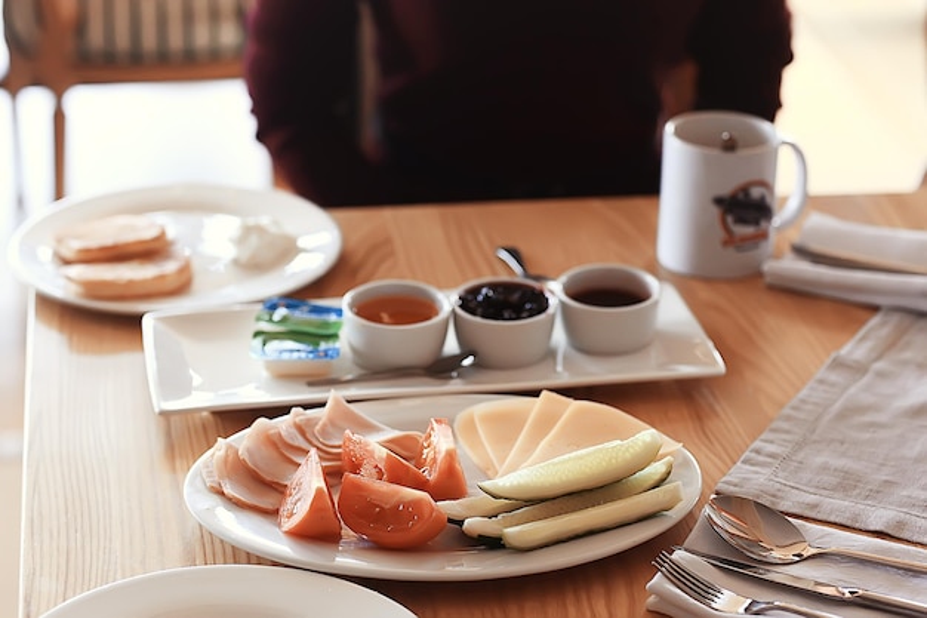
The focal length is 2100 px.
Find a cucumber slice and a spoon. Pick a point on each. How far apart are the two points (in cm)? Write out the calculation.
Cucumber slice: pixel (569, 501), depth ≈ 108.1 cm
Spoon: pixel (428, 371), depth ≈ 124.6 cm
Difference in the image plane ≈ 9.8 cm
Depth difference = 124.6 - 108.1 = 16.5 cm
Distance = √(difference in the image plane² + depth difference²) = √(9.8² + 16.5²) = 19.2 cm
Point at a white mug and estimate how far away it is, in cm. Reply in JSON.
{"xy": [723, 193], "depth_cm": 137.5}
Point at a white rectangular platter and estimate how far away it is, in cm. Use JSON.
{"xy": [245, 384], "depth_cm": 123.8}
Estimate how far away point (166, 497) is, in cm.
113.0
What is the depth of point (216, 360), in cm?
126.8
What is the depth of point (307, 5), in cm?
172.8
